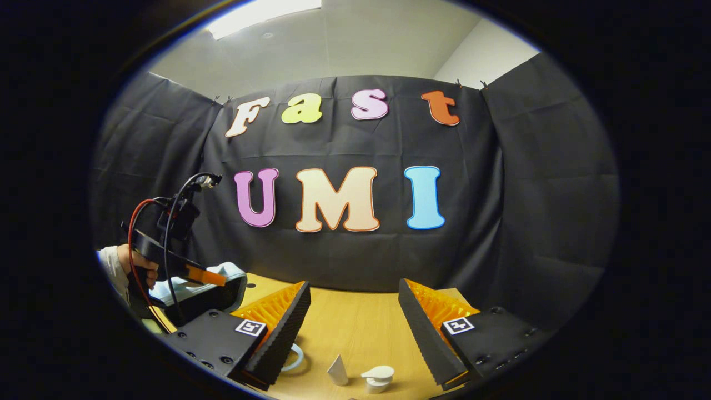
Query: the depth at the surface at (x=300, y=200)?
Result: approx. 81.3 centimeters
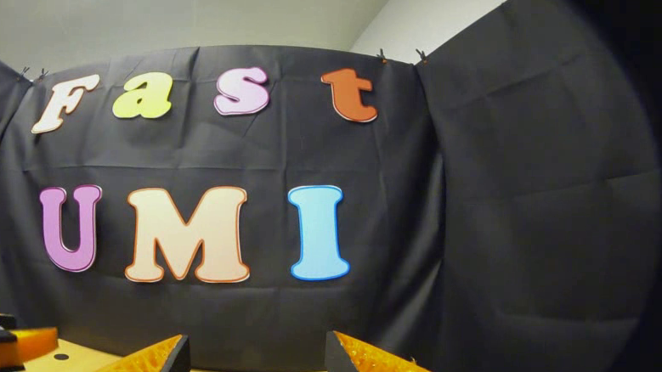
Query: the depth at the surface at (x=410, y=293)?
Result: approx. 87.9 centimeters
